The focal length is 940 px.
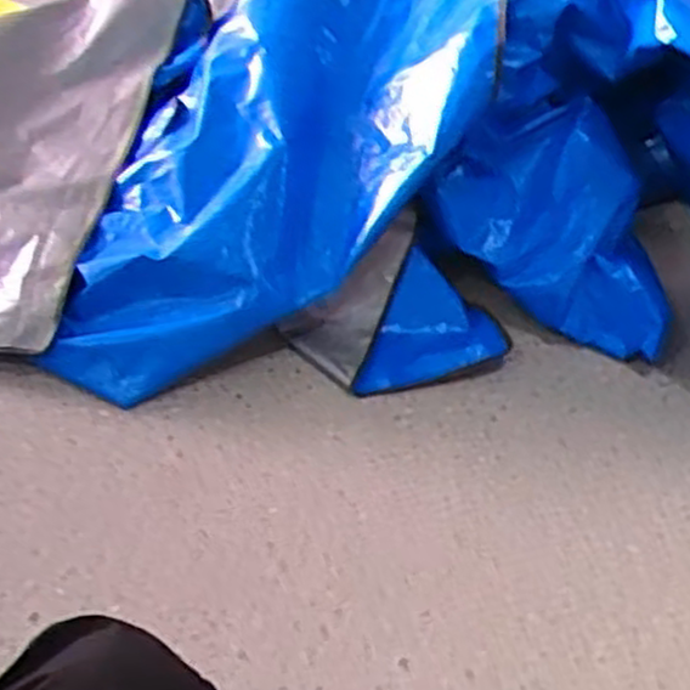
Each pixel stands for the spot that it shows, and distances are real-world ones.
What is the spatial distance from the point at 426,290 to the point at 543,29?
402 millimetres

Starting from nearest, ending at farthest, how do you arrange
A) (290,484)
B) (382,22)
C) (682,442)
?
(290,484) < (682,442) < (382,22)

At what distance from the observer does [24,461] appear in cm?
117.0

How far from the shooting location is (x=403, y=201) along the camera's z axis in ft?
4.555

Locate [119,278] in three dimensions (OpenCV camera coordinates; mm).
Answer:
(-311, -92, 1288)

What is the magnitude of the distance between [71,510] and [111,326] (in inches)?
10.53

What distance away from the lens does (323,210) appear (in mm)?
1375

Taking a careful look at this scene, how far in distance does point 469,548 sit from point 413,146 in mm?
566

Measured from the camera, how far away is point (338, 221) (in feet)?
4.508

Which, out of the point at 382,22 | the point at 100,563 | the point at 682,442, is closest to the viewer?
the point at 100,563

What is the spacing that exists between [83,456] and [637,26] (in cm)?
94.3

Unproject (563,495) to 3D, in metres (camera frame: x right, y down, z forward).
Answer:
(0.282, 0.195, 1.238)

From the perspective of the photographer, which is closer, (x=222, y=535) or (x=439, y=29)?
(x=222, y=535)

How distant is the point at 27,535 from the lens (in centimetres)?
106.5

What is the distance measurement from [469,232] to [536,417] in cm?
29.1

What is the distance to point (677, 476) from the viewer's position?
1.282 metres

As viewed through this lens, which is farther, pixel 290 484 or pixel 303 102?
pixel 303 102

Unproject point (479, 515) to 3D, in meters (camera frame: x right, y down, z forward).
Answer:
(0.170, 0.218, 1.206)

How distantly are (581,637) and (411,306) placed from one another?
1.836ft

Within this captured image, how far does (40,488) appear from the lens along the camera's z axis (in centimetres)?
114.0

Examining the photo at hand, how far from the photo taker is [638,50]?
131.2cm

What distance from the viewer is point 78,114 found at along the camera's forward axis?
1.509 m
